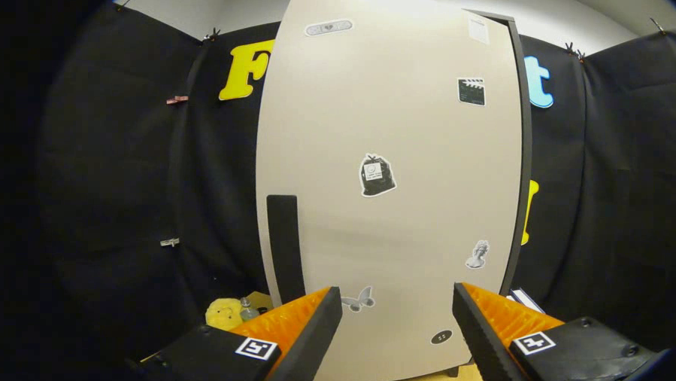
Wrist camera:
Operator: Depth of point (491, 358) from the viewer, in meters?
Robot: Estimated at 0.064 m.
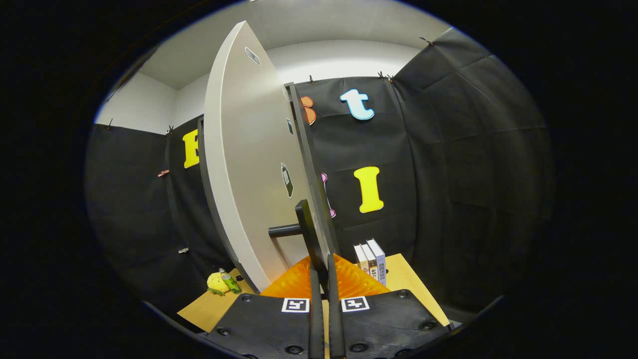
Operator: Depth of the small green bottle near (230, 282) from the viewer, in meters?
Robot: Estimated at 0.544 m.
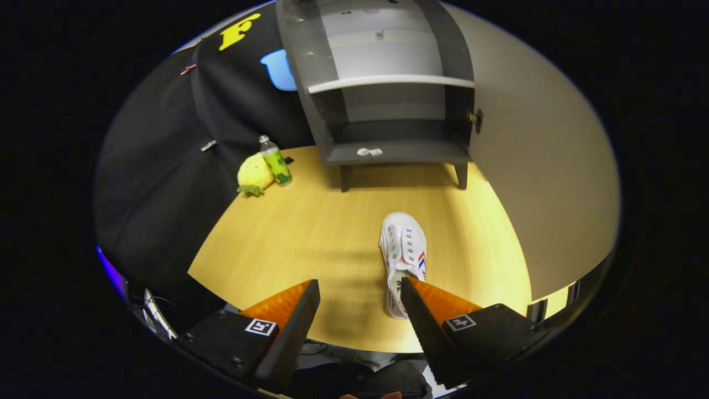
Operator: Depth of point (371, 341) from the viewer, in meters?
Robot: Estimated at 0.221 m.
